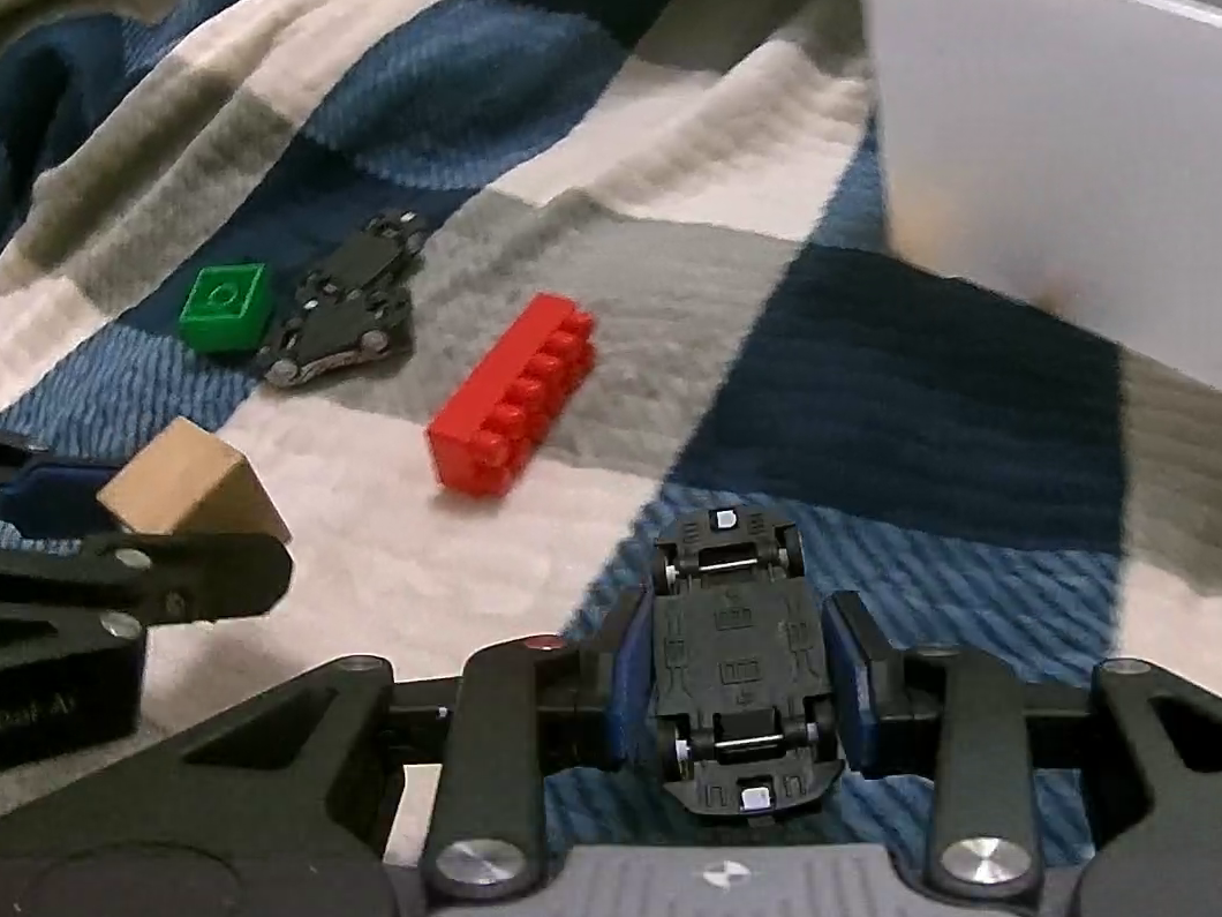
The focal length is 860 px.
**Question:** At which pixel can you see the green brick, and how far away, in cm?
**Answer:** column 226, row 306, 30 centimeters

**Question:** Give a pixel on a black toy car, and its distance along the optical axis in cm.
**Answer:** column 739, row 661, 13 centimeters

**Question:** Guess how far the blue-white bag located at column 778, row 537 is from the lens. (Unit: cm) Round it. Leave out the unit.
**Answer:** Not in the image.

**Question:** At which pixel can you see a cube, and how far away, in cm?
**Answer:** column 180, row 494, 15 centimeters

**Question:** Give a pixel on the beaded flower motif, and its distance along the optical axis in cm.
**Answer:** Not visible.

**Question:** Find a checked blanket. Give the pixel, then the depth in cm.
**Answer:** column 578, row 96, 45 centimeters

